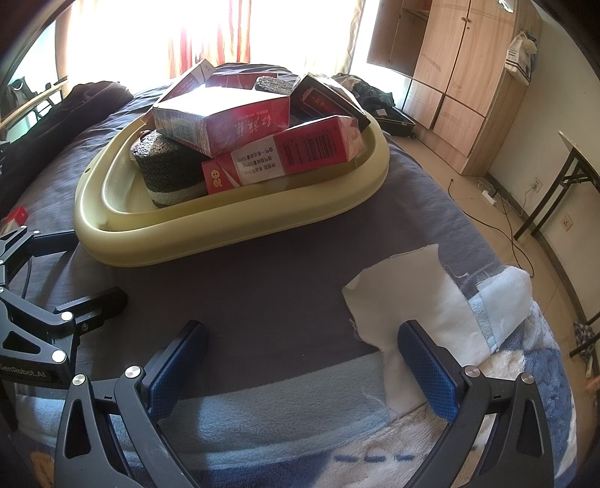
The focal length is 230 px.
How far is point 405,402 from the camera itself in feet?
0.31

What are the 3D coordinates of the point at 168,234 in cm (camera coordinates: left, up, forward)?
(6.0, 0.9, 9.2)

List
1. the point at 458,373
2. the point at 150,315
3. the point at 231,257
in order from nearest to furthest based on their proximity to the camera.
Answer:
the point at 458,373
the point at 150,315
the point at 231,257

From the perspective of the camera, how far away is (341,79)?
1392mm

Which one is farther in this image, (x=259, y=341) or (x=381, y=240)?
(x=381, y=240)

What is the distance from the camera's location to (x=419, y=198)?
206 millimetres

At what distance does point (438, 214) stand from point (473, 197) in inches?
50.39

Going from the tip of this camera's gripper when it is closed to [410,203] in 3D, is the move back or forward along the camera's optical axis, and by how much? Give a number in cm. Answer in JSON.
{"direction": "forward", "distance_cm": 6.9}

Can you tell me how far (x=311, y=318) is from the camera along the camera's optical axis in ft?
0.40

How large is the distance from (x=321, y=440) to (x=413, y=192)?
0.729ft

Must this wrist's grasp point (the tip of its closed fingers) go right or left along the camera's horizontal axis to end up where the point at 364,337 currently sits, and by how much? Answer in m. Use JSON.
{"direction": "right", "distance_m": 0.032}

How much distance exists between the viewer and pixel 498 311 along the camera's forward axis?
131 millimetres

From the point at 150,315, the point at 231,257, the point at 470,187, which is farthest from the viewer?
the point at 470,187

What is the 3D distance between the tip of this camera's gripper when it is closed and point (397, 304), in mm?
57

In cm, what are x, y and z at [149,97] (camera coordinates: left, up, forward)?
(38.8, 39.6, 38.5)

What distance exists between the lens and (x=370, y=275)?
0.14 metres

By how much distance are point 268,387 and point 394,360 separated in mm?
67

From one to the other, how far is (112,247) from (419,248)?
200 mm

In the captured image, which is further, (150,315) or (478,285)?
(478,285)

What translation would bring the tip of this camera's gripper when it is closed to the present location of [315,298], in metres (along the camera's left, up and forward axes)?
(-0.005, 0.012, 0.001)

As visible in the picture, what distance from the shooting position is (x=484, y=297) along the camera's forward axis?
140mm

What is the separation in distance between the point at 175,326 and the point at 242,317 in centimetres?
3.9

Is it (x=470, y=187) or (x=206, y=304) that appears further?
(x=470, y=187)

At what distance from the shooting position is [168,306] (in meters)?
0.12

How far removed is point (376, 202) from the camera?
191 millimetres

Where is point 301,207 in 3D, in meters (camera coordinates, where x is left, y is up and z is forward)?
(0.001, 0.022, 0.107)

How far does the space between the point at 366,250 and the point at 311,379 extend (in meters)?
0.09
